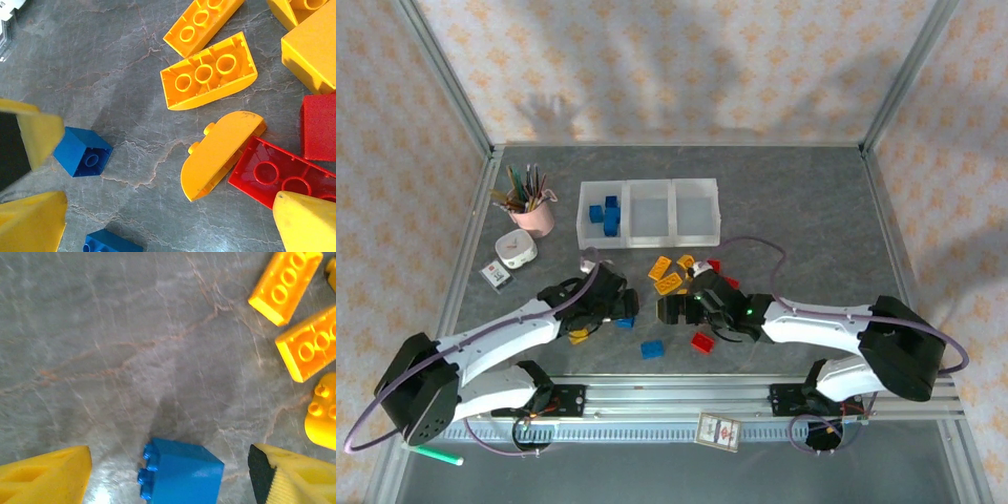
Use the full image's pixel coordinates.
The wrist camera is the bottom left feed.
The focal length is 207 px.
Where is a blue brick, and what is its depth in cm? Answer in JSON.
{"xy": [181, 475], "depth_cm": 11.2}
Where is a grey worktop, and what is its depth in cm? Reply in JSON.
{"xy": [105, 346], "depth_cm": 13.3}
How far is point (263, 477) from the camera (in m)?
0.079
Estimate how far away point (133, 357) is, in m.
0.137
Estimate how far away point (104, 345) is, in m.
0.133
